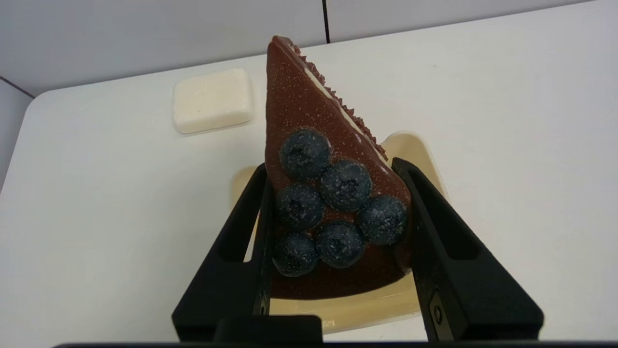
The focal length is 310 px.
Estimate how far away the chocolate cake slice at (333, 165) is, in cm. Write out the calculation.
True span ≈ 4.4 cm
Opposite edges: (266, 169), (386, 162)
Apparent span = √((386 - 266)² + (169 - 162)²) = 120 px
Distance from the camera = focal length × true span / apparent span = 310 × 4.4 / 120 = 11.4 cm
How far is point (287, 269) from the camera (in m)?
0.110
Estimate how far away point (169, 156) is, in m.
0.355
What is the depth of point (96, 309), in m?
0.305
